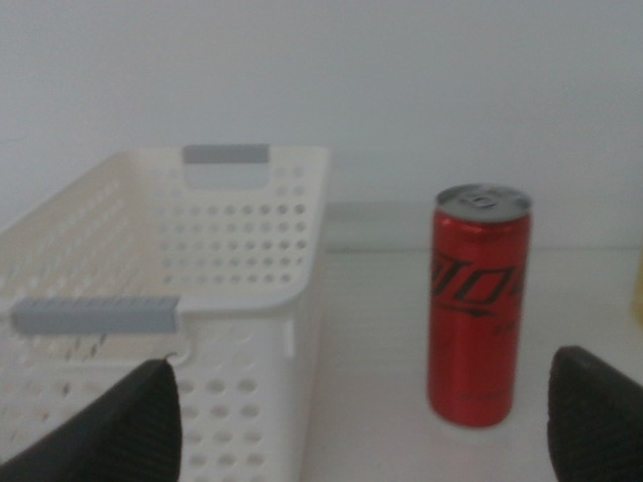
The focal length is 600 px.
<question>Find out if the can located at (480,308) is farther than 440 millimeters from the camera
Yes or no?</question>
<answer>No</answer>
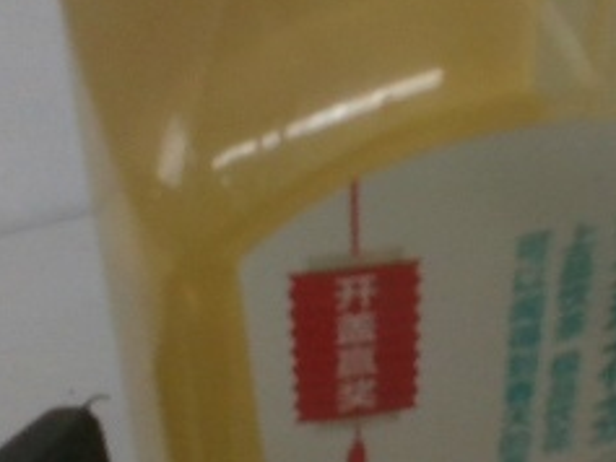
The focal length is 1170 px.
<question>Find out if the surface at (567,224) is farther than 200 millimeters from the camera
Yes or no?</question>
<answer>Yes</answer>
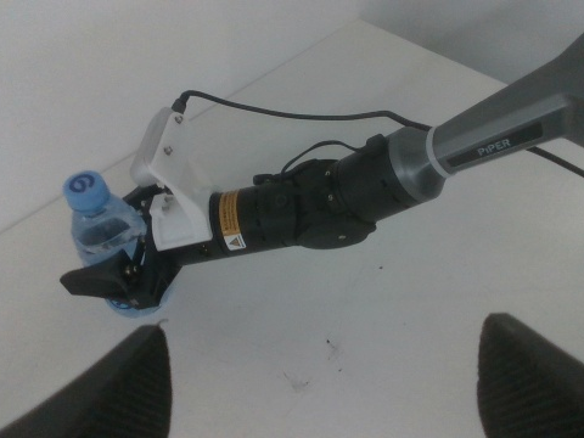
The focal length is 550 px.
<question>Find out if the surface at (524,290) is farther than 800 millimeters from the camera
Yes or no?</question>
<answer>No</answer>
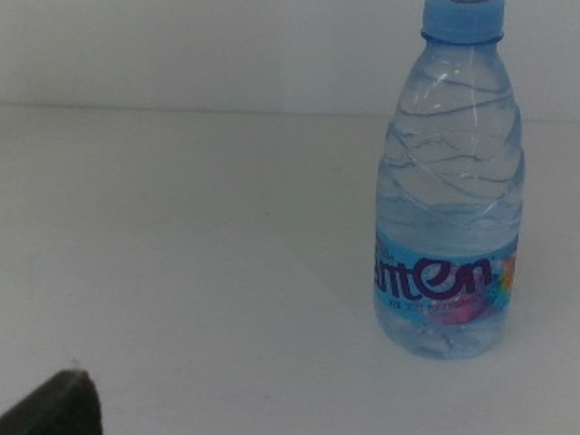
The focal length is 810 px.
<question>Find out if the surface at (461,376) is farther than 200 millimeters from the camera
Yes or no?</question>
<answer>Yes</answer>
